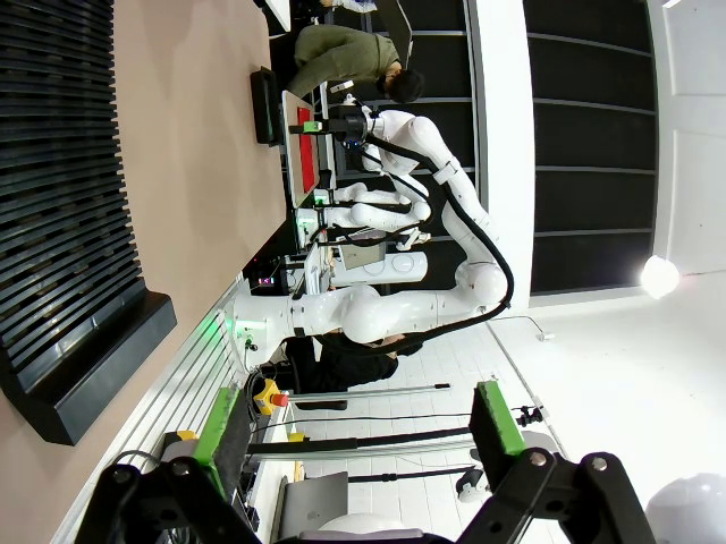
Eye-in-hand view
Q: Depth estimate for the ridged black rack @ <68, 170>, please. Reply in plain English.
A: Looking through the camera, the ridged black rack @ <68, 170> is about 231 millimetres away.
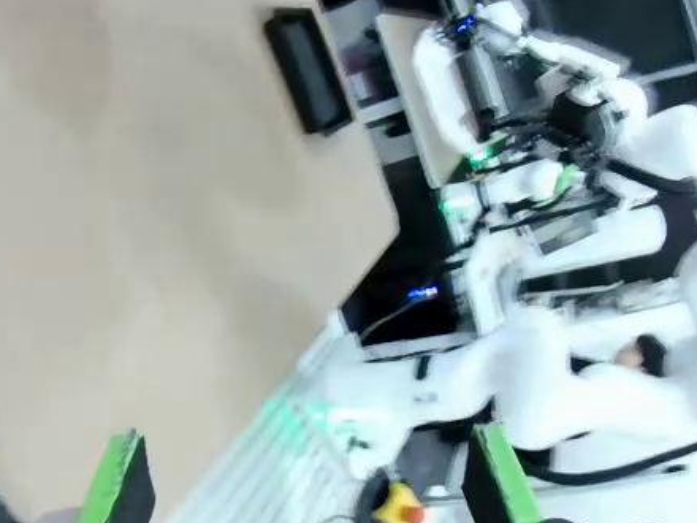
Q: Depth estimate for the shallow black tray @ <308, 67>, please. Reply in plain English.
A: Looking through the camera, the shallow black tray @ <308, 67> is about 803 millimetres away.
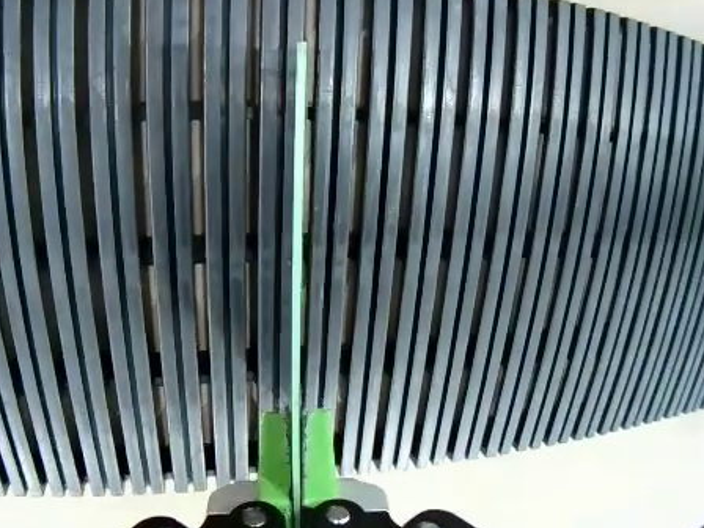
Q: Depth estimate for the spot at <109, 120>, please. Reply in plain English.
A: Looking through the camera, the spot at <109, 120> is about 146 millimetres away.
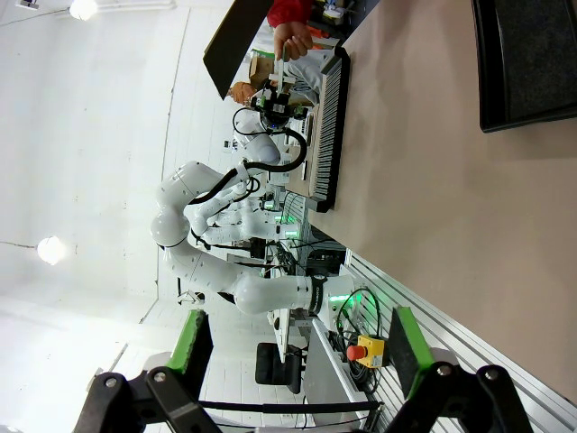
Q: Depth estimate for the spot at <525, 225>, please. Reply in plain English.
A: Looking through the camera, the spot at <525, 225> is about 247 millimetres away.
